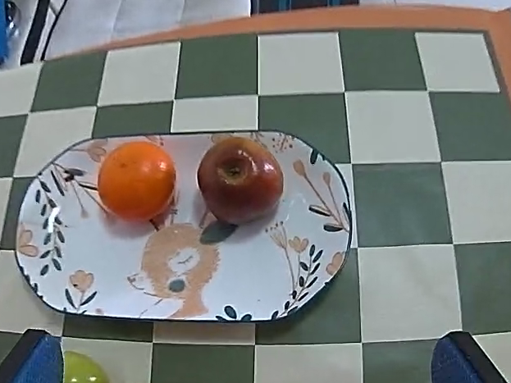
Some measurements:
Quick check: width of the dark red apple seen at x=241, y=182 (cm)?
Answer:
That'd be about 6.0cm.
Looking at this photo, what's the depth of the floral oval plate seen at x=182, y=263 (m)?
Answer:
The camera is 0.406m from the floral oval plate seen at x=182, y=263.
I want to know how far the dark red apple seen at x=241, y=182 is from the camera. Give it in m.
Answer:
0.368m from the camera.
